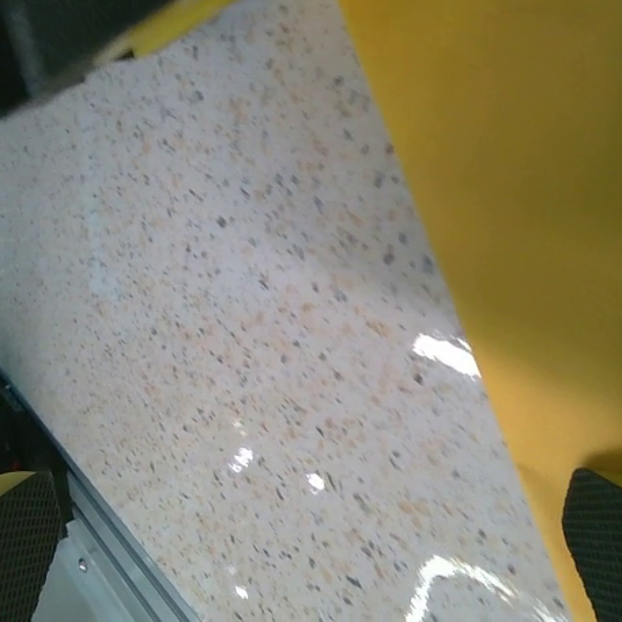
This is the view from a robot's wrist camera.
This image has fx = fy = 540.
[INFO] distance, fingertips to the paper @ (520, 173): 6.6 cm
